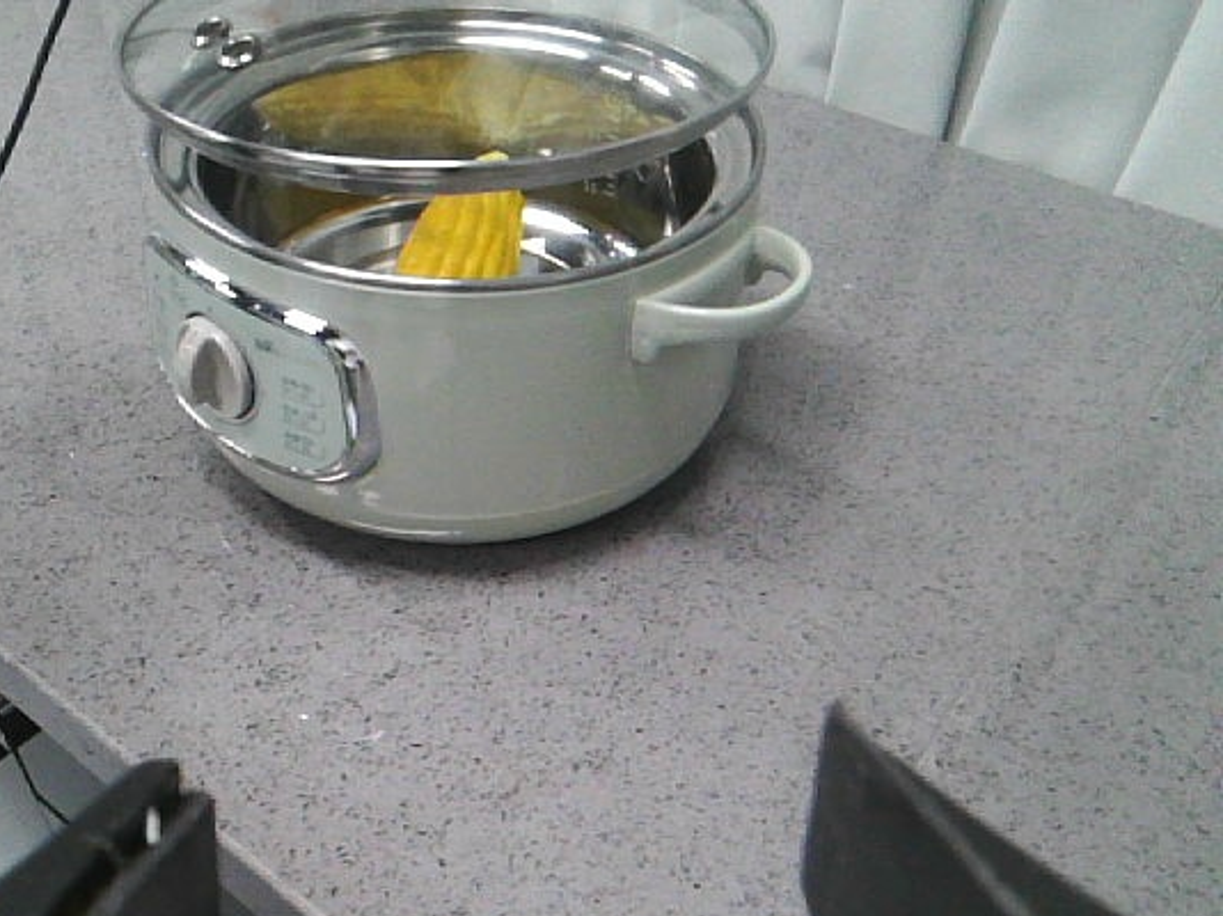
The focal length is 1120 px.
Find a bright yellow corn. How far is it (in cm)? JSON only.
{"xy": [468, 234], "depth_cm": 46.6}
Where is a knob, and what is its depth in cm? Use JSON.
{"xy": [211, 376], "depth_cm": 40.5}
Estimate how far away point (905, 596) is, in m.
0.448
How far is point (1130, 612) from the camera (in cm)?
44.4
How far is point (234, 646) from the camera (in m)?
0.424
